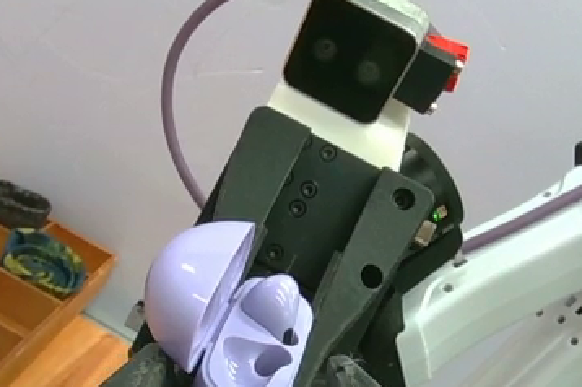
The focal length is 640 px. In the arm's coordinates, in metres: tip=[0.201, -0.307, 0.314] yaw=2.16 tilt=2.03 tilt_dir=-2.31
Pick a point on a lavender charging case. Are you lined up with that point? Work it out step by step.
Lavender charging case: pixel (230, 332)
Spot straight below the gripper: (245, 364)
Offset right in the picture ≈ -0.007 m
Offset up in the picture ≈ -0.004 m
Picture right, in the arm's axes = (cos(yaw), sin(yaw)) = (cos(2.16), sin(2.16)) = (-0.556, 0.831)
Picture up, in the arm's axes = (-sin(yaw), cos(yaw)) = (-0.831, -0.556)
Move = offset right * picture right + offset up * picture up = -0.007 * (-0.556, 0.831) + (-0.004) * (-0.831, -0.556) = (0.007, -0.004) m
New position = tip + move = (0.201, -0.307) + (0.007, -0.004) = (0.208, -0.311) m
Distance to move = sqrt(0.007^2 + (-0.004)^2) = 0.008 m
Lined up (within 0.02 m)? 0.008 < 0.02, so yes
